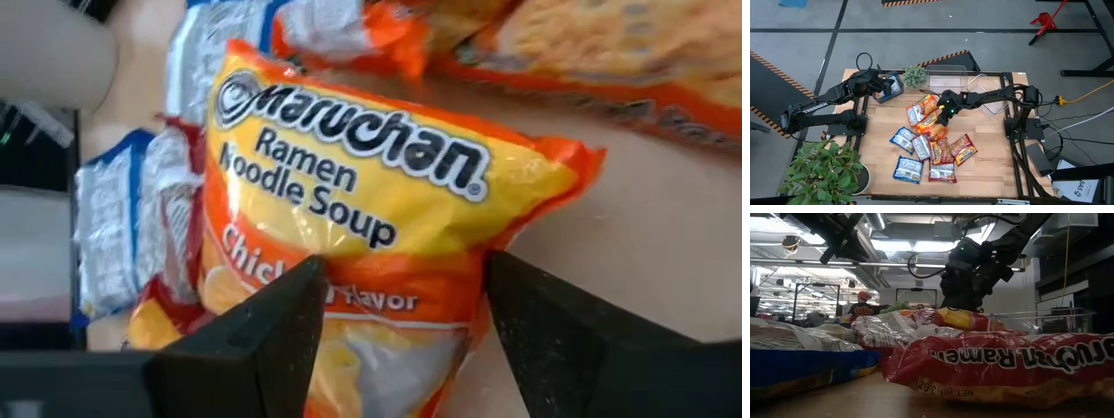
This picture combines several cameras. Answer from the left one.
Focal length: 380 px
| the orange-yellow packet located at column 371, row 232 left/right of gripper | left |
